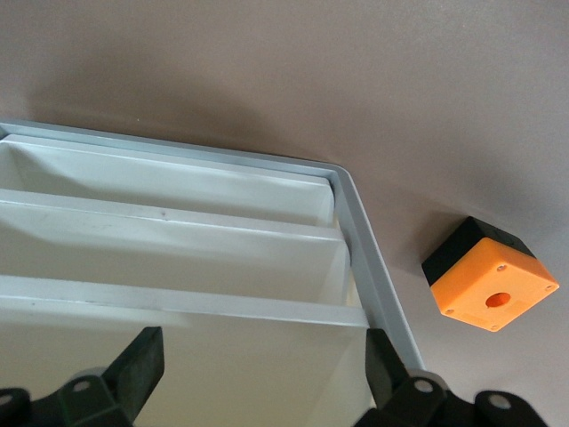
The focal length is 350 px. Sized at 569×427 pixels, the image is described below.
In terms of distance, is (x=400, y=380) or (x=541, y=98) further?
(x=541, y=98)

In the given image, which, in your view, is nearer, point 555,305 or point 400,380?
point 400,380

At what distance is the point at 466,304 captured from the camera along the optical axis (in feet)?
1.05

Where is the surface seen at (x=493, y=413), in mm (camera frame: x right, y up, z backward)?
(56, -53, -92)

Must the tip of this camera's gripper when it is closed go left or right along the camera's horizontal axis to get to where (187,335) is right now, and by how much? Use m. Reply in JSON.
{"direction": "left", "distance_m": 0.041}

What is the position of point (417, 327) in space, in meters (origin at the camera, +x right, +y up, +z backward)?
(0.167, -0.142, -0.440)

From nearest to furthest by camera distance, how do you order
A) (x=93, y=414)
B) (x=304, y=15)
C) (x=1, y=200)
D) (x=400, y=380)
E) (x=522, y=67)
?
1. (x=93, y=414)
2. (x=400, y=380)
3. (x=1, y=200)
4. (x=304, y=15)
5. (x=522, y=67)

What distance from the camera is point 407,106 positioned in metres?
0.27

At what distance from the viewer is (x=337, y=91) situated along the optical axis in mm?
260

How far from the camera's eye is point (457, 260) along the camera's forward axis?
1.082ft

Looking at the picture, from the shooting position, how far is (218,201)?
288mm

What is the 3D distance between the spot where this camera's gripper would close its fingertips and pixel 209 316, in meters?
0.03

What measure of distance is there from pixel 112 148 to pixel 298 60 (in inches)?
6.18

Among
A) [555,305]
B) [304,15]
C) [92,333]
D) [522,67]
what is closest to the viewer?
[92,333]

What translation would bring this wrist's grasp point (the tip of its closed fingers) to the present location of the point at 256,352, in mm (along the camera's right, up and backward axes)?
(-6, -11, -23)

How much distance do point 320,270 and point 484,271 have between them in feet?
0.52

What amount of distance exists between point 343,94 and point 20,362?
26.5 centimetres

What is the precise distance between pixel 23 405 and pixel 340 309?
0.448ft

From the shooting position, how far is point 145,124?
275mm

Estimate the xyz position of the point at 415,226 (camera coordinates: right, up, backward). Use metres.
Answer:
(0.127, -0.009, -0.340)

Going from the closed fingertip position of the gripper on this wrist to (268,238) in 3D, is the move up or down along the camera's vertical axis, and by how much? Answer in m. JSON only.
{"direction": "up", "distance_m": 0.048}

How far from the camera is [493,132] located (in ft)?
0.92

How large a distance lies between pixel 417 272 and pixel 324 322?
0.781ft

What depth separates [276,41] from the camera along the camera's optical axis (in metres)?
0.24

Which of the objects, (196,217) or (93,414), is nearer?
(93,414)

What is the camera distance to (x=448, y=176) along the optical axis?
12.04 inches

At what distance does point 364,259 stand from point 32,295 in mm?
177
